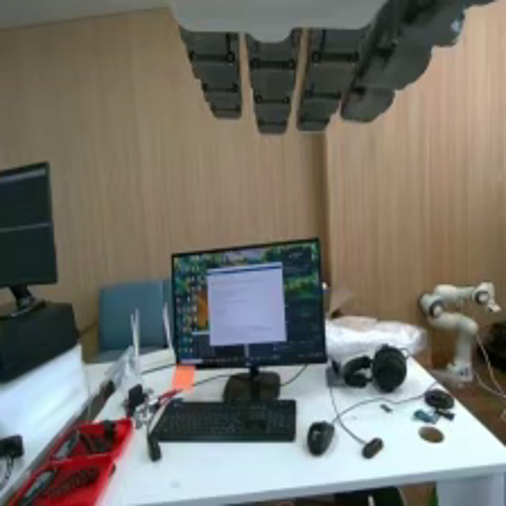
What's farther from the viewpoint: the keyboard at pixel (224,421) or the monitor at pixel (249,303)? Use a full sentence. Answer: Of the two, the keyboard at pixel (224,421) and the monitor at pixel (249,303), the farther is the monitor.
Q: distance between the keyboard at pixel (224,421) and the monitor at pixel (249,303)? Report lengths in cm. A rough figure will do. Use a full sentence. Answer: The actual distance between the keyboard at pixel (224,421) and the monitor at pixel (249,303) is close to 30 centimetres.
